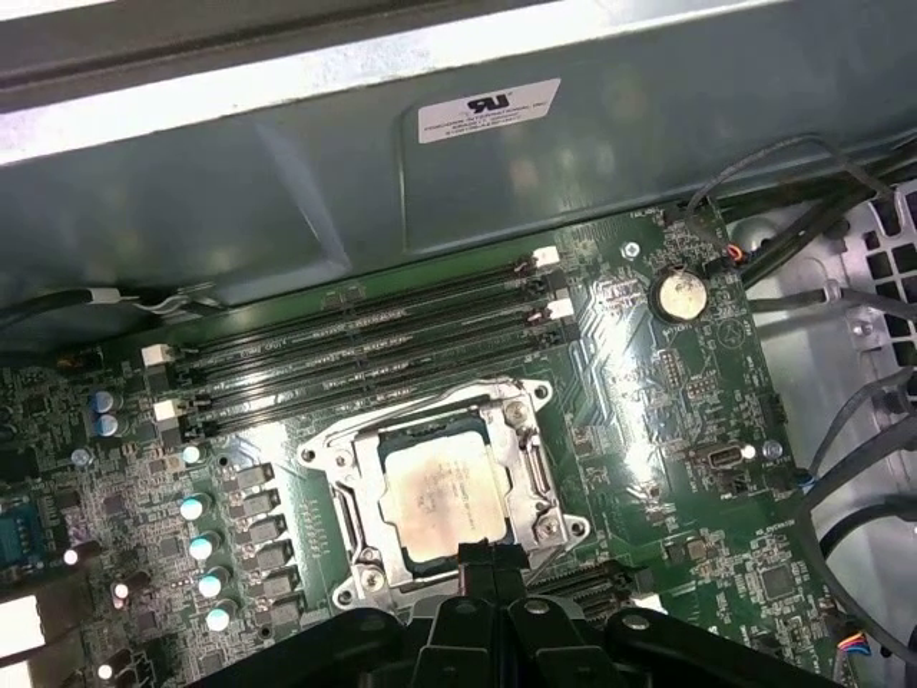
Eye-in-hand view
Q1. For the coin battery at [677, 294] to be kept by the crop, which half of the frame should be trimmed off, right or left?
A1. left

Q2. Sweeping across the image from its left edge, which of the coin battery at [677, 294] or the cpu would the gripper draw level with first?
A2. the cpu

